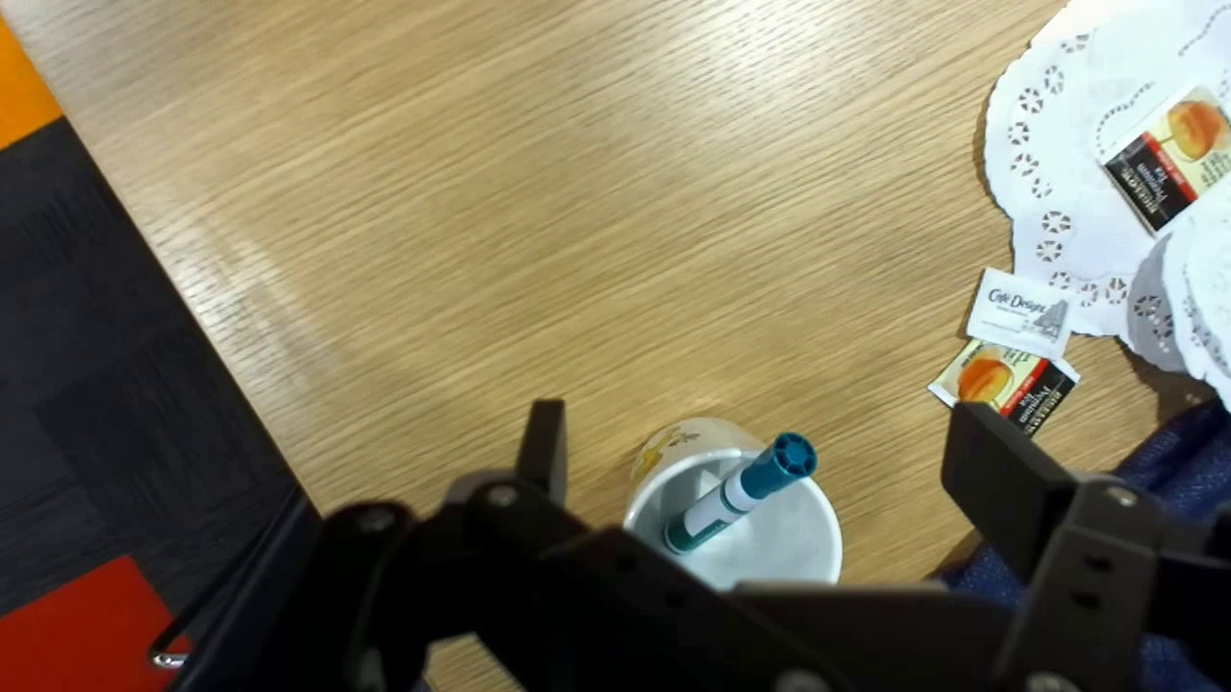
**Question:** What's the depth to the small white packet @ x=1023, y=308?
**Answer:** The small white packet @ x=1023, y=308 sits 37 cm from the camera.

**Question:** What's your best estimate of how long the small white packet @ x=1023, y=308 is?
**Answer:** From one end to the other, the small white packet @ x=1023, y=308 is roughly 5 cm.

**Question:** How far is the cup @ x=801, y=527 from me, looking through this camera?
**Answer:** The cup @ x=801, y=527 has a depth from the camera of 30 cm.

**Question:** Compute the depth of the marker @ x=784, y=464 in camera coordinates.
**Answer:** The marker @ x=784, y=464 sits 25 cm from the camera.

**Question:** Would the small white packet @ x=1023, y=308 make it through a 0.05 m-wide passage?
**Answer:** yep

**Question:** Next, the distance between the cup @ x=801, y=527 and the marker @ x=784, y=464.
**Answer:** Straight-line distance, the cup @ x=801, y=527 to the marker @ x=784, y=464: 6 cm.

